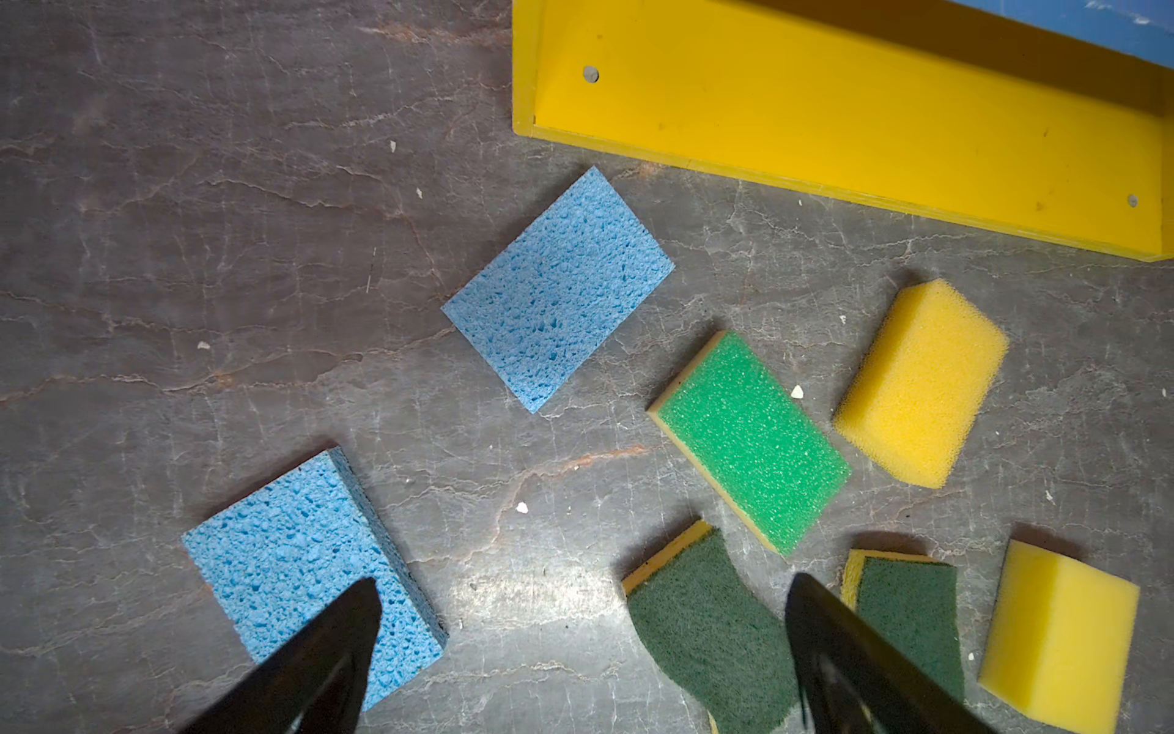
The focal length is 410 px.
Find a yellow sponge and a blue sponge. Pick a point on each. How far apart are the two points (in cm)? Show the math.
Yellow sponge: at (907, 411), depth ≈ 25.8 cm
Blue sponge: at (556, 292), depth ≈ 23.8 cm
Offset across the image ≈ 22.8 cm
Depth offset = 25.8 - 23.8 = 2.0 cm
Total distance = sqrt(offset across the image^2 + depth offset^2) = sqrt(22.8^2 + 2.0^2) = 22.9 cm
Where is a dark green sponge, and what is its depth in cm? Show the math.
Position in the image: (711, 635)
Opposite edges: (668, 676), (767, 608)
Size in pixels = sqrt((767 - 668)^2 + (676 - 608)^2) = 120 px
Actual size ≈ 6.7 cm
Distance from the camera = focal length * actual size / size in pixels = 410 * 6.7 / 120 = 22.9 cm
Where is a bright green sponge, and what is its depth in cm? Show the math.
Position in the image: (727, 414)
Opposite edges: (686, 367), (818, 515)
Size in pixels = sqrt((818 - 686)^2 + (515 - 367)^2) = 198 px
Actual size ≈ 11.7 cm
Distance from the camera = focal length * actual size / size in pixels = 410 * 11.7 / 198 = 24.2 cm
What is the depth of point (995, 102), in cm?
29.7
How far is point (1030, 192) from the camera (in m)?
0.300
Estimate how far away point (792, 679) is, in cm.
24.1
